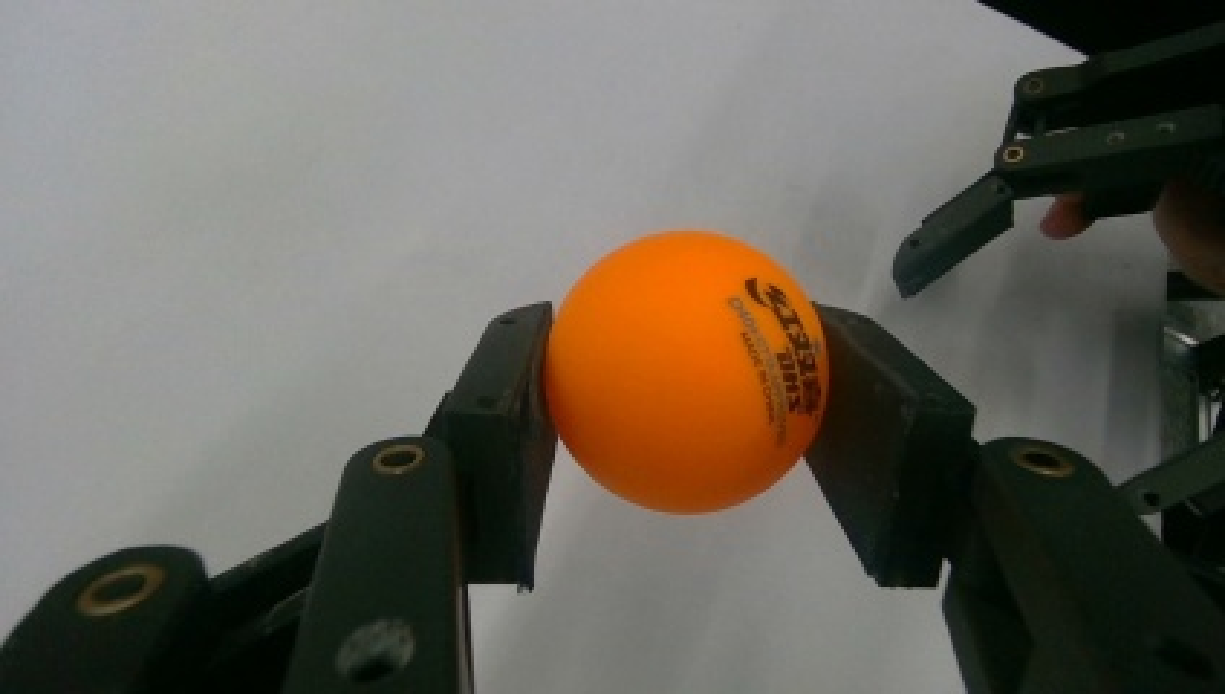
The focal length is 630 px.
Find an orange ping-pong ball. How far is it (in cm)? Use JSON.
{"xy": [689, 371], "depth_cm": 8.2}
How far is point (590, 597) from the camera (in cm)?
16.5
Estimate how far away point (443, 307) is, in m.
0.190
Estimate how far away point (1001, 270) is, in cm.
24.5
